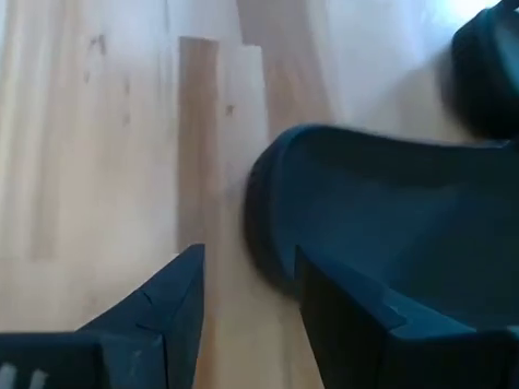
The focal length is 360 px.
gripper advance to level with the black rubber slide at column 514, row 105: 10.7 centimeters
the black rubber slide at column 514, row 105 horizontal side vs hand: right
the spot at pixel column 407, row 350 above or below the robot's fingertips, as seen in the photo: below
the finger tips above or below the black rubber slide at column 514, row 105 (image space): below
